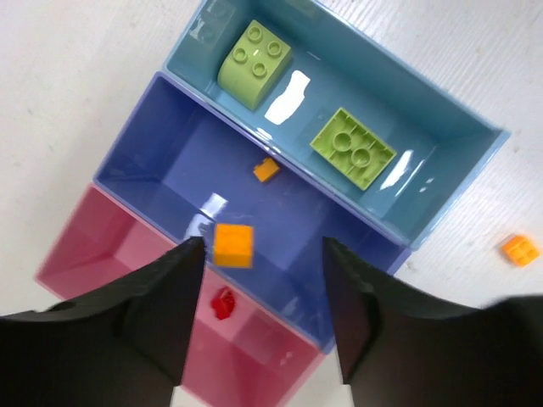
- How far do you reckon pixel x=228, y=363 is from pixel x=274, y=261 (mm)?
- ~81 mm
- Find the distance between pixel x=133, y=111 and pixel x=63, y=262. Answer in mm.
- ~111 mm
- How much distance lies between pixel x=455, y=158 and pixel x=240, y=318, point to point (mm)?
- ~189 mm
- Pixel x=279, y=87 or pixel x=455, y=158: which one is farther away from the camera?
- Pixel x=279, y=87
